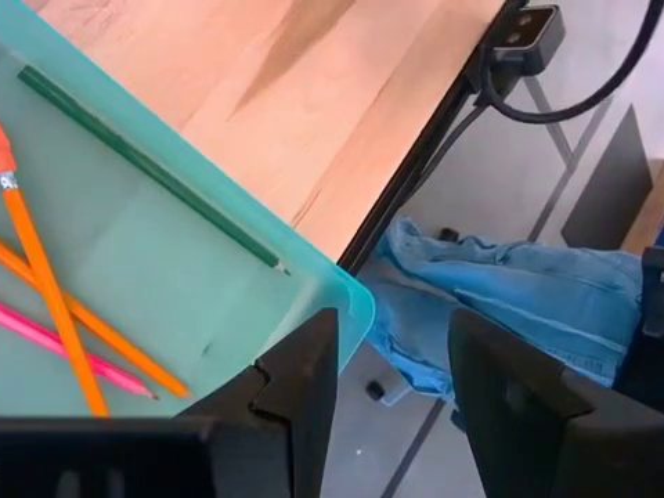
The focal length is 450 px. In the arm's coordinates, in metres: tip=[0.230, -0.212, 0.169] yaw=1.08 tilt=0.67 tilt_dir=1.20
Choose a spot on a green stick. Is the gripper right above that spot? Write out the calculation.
Green stick: at (32, 78)
Where the gripper would land: (172, 216)
Error right in the image ≈ -0.055 m
Error up in the image ≈ 0.071 m
Image right, in the arm's axes = (cos(yaw), sin(yaw)) = (cos(1.08), sin(1.08)) = (0.471, 0.882)
Image up, in the arm's axes = (-sin(yaw), cos(yaw)) = (-0.882, 0.471)
Move = error right × image right + error up × image up = -0.055 × (0.471, 0.882) + 0.071 × (-0.882, 0.471) = (-0.089, -0.015) m
New position = tip + move = (0.230, -0.212) + (-0.089, -0.015) = (0.141, -0.227) m
Length of the move = √((-0.089)² + (-0.015)²) = 0.090 m
Lined up (within 0.02 m)? 0.090 ≥ 0.02, so no
